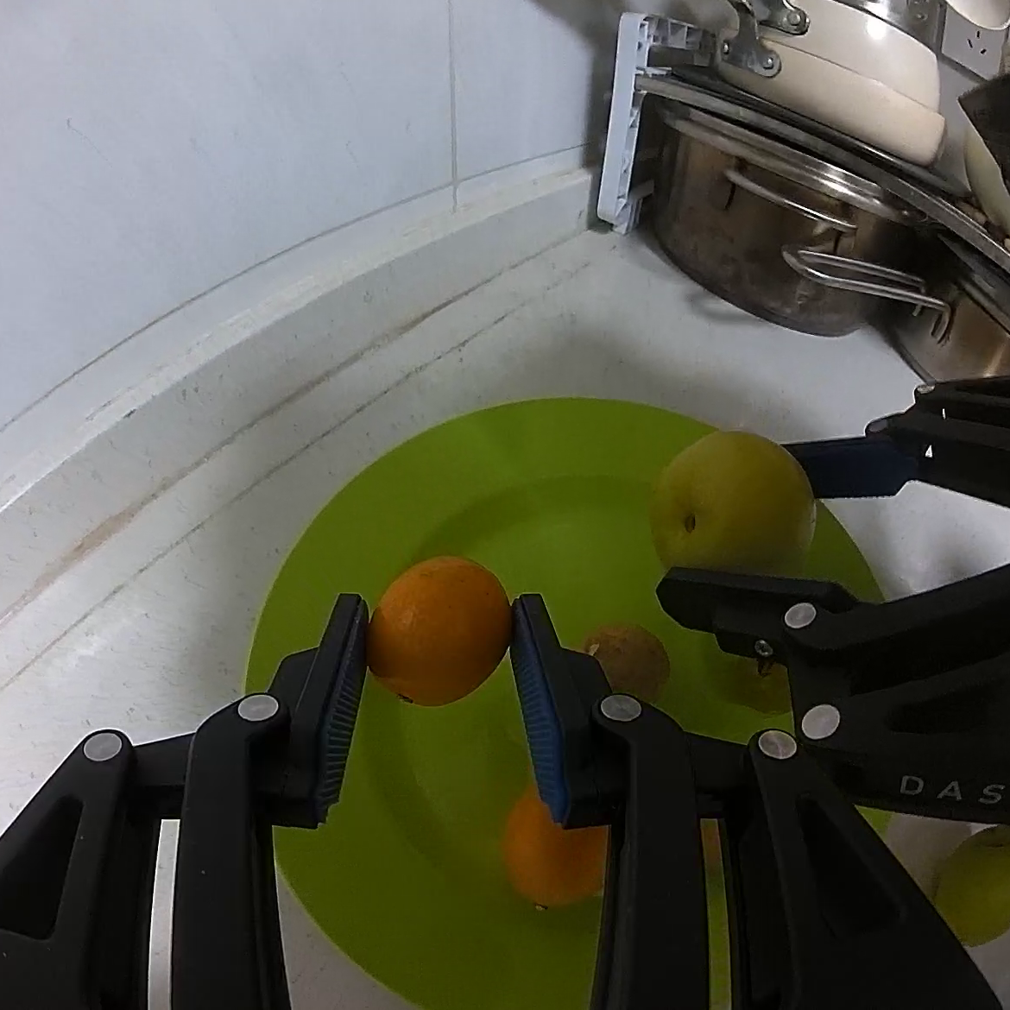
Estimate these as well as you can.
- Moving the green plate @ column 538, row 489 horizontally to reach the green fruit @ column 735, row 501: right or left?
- Right
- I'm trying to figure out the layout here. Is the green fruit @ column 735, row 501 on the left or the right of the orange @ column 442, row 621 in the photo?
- Right
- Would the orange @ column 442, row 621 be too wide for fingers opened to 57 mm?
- No
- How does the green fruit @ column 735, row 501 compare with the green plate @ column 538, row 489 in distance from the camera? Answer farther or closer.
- Closer
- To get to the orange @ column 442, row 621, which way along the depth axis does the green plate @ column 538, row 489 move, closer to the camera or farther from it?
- Closer
